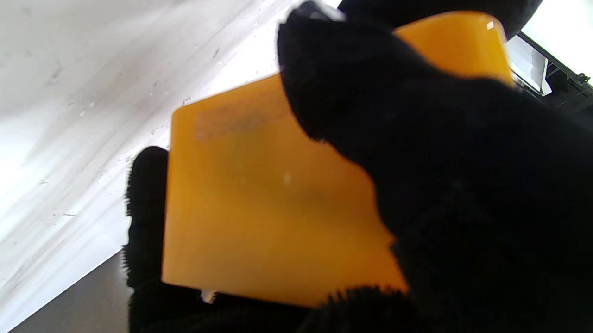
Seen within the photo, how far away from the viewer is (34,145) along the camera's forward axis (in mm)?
185

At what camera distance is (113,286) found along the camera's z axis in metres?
0.40

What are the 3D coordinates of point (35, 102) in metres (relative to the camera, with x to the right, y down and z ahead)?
(-0.172, -0.043, 0.165)

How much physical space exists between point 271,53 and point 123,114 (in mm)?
192

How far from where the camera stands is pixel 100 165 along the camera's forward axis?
0.820 feet

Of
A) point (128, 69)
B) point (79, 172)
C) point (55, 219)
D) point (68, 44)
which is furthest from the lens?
point (55, 219)

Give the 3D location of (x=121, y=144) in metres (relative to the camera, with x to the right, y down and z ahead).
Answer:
(-0.174, -0.023, 0.251)

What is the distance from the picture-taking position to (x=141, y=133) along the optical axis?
0.863ft

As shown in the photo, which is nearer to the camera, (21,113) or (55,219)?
(21,113)

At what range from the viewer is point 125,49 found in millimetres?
185

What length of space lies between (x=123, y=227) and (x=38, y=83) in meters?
0.28

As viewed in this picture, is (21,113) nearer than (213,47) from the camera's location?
Yes

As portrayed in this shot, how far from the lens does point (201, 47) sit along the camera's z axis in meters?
0.24

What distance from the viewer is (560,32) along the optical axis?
0.95 metres

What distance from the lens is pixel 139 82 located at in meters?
0.21

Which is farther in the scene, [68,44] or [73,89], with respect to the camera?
[73,89]

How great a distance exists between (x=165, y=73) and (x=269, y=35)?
0.14 metres

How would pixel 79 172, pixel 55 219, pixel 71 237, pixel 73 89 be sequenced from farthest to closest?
pixel 71 237, pixel 55 219, pixel 79 172, pixel 73 89

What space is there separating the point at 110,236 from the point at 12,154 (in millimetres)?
231

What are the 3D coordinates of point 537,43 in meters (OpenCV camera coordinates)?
(0.983, -0.503, 1.006)

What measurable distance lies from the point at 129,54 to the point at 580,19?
1.46 metres

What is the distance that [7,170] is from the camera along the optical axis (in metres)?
0.18

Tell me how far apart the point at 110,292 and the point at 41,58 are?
390 mm
